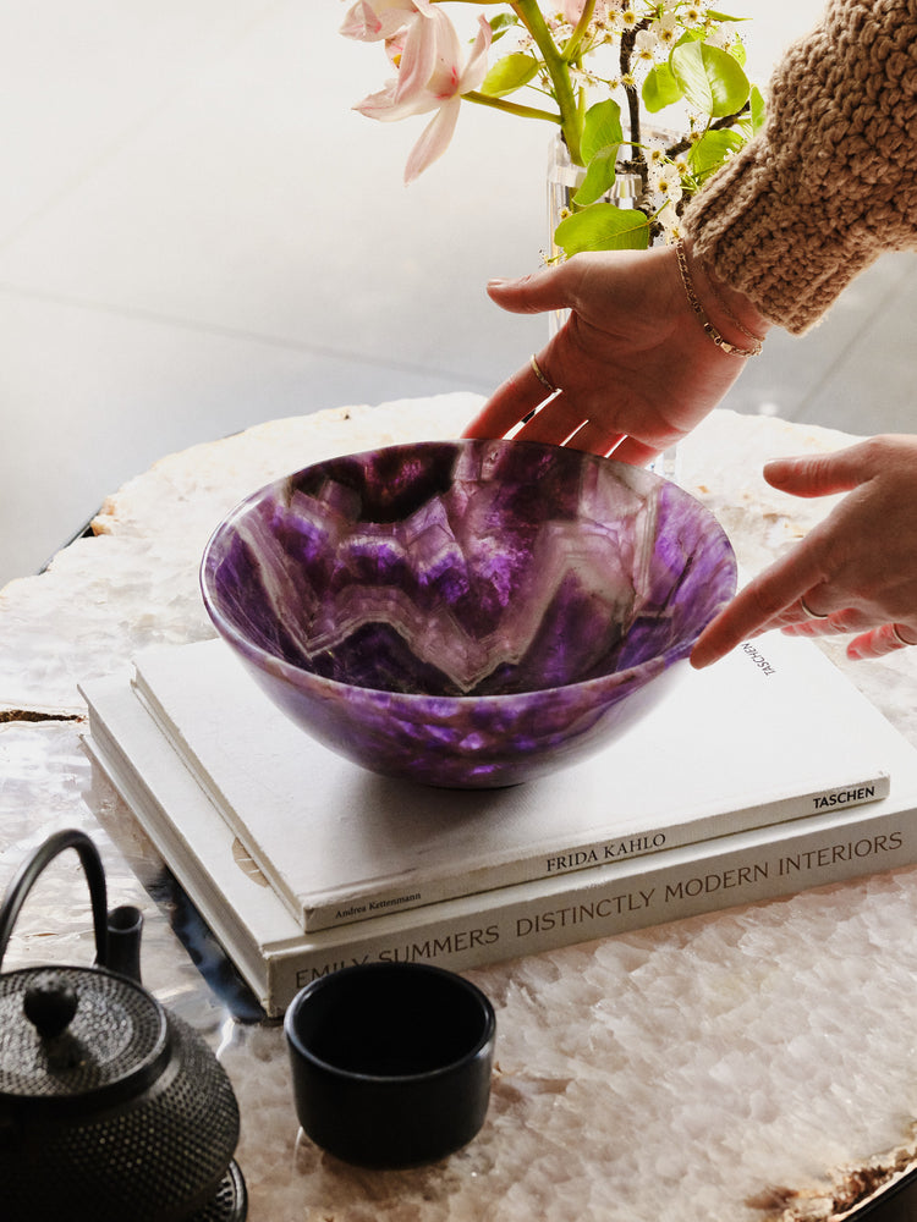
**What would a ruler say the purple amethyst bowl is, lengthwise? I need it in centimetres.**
23.3

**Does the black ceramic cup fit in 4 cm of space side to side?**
Nope.

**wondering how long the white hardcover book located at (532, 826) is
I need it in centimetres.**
27.9

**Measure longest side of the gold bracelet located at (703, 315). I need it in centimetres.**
6.5

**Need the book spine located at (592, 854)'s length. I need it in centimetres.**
24.0

